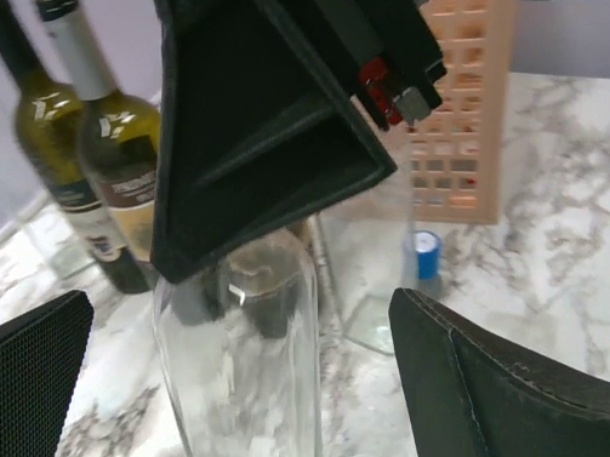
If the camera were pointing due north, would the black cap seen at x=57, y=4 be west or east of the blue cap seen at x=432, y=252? west
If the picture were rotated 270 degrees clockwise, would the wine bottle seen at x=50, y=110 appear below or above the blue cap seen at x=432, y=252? below
